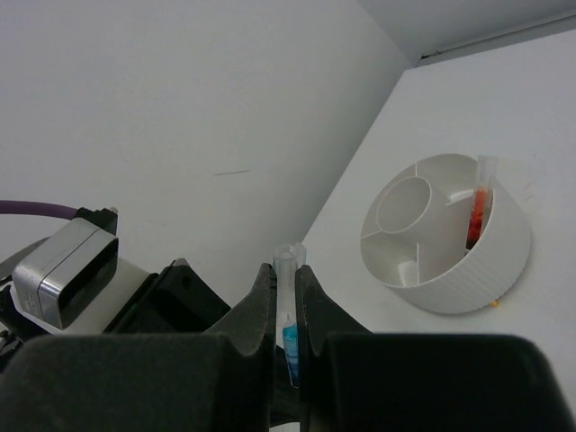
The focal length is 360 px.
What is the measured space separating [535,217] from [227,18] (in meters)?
0.57

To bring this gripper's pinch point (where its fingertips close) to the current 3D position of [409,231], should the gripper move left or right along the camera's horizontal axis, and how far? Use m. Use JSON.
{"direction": "right", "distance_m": 0.106}

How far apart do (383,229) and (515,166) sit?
0.19 meters

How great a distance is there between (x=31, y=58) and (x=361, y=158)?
21.65 inches

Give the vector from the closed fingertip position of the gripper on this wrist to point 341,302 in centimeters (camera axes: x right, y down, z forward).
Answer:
(7.2, 9.6, 35.2)

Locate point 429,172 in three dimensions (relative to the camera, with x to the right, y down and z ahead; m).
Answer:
(0.147, -0.049, 0.379)

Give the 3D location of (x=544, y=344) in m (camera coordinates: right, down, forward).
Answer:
(0.208, 0.104, 0.288)

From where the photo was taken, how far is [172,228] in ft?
2.17

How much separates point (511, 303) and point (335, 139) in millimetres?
511

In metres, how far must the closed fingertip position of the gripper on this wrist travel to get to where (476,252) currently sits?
0.20

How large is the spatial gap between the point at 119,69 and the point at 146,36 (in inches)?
2.81

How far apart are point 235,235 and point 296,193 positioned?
0.509ft

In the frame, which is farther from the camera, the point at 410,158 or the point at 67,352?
the point at 410,158

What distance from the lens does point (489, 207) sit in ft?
0.96

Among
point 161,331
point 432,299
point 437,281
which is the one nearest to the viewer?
point 161,331

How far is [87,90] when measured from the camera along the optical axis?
563 mm

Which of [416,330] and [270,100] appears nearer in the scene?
[416,330]

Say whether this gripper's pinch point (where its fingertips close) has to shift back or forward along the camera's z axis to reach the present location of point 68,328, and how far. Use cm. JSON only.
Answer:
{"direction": "forward", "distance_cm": 2.8}

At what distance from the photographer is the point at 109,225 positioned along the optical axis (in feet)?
0.61

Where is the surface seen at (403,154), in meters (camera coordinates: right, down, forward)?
(0.177, -0.102, 0.562)

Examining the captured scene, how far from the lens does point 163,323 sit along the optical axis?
199mm

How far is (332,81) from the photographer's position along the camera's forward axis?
72.8 centimetres

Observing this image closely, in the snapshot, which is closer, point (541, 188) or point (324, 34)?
point (541, 188)

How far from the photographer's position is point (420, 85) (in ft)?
2.05

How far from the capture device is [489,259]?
0.29 metres

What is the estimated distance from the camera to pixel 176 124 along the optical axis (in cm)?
62.7

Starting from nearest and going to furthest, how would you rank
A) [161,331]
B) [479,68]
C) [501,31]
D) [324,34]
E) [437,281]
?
1. [161,331]
2. [437,281]
3. [479,68]
4. [501,31]
5. [324,34]
